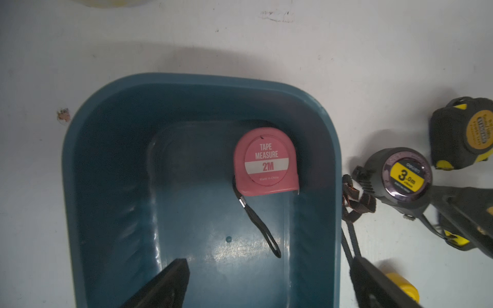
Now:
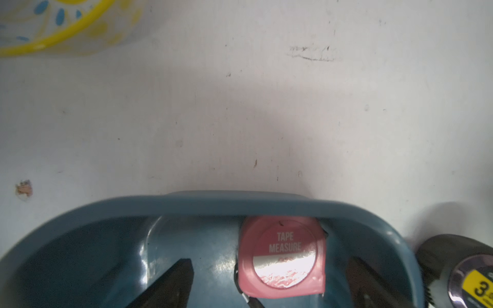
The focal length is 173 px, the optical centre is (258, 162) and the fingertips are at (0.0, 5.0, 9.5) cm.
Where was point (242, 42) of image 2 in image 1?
[225, 7]
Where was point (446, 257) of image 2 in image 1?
[379, 158]
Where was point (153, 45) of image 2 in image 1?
[160, 8]
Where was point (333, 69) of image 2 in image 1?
[292, 28]
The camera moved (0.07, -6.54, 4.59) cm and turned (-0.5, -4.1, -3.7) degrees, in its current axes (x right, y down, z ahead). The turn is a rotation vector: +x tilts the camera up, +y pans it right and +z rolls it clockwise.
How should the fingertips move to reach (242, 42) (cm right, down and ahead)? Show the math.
Same point in image 1: (225, 7)
Lens distortion: small, but non-square pixels can throw off triangulation
Estimated depth ≈ 12.4 cm
Right of the camera ≈ -1.1 cm
Down from the camera ≈ -8.1 cm
Offset = (right, down, depth) - fingertips = (-1.1, -8.1, 12.4) - (0.0, 5.0, 9.5) = (-1.1, -13.1, 2.9) cm
Between the fingers? no
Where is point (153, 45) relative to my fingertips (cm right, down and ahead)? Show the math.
Same point in image 1: (160, 8)
Lens distortion: small, but non-square pixels can throw off triangulation
Estimated depth ≈ 11.5 cm
Right of the camera ≈ -7.0 cm
Down from the camera ≈ -7.4 cm
Offset = (right, down, depth) - fingertips = (-7.0, -7.4, 11.5) - (0.0, 5.0, 9.5) = (-7.0, -12.4, 2.0) cm
Between the fingers? no
